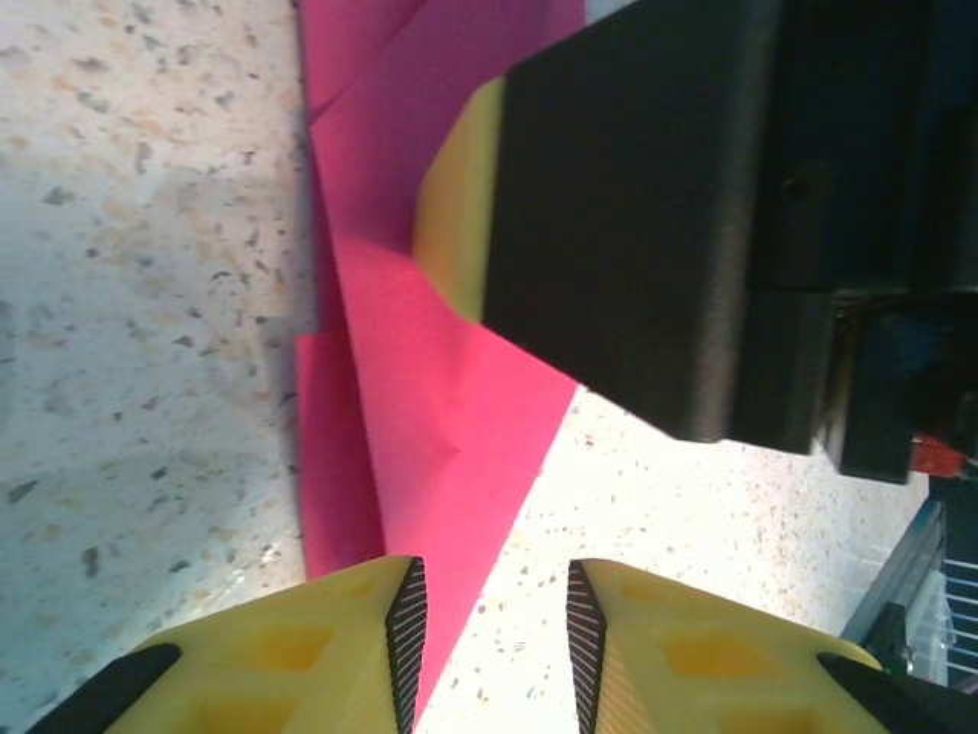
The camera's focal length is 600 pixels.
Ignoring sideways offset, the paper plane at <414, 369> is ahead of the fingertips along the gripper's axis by 0.045 m.
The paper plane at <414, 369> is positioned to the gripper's left.
